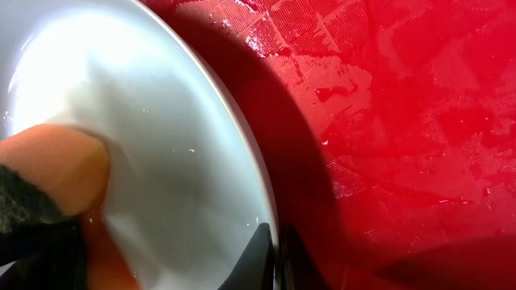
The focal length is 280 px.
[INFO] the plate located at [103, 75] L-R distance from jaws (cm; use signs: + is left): 7.2
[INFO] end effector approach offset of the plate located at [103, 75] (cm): 4.3
